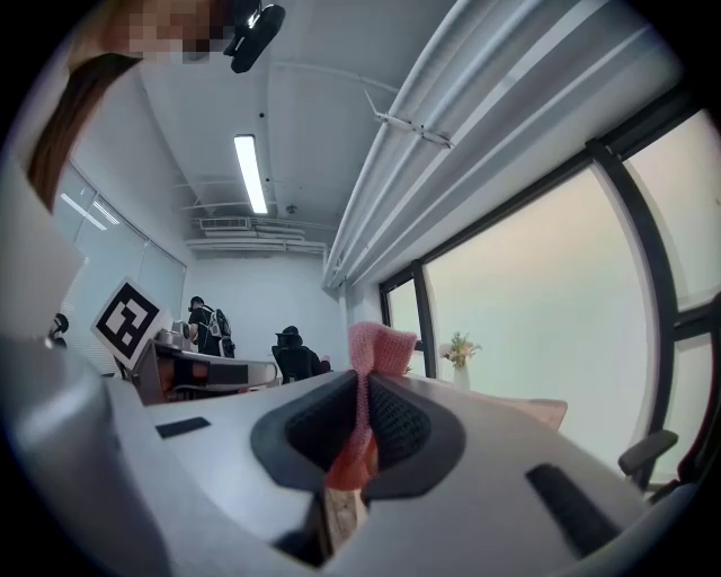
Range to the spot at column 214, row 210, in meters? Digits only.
2.44

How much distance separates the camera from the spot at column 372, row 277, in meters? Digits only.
2.31

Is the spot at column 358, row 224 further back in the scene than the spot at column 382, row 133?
yes

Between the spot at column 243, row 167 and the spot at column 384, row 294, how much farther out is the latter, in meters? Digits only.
1.17

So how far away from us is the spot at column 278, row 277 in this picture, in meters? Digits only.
3.23

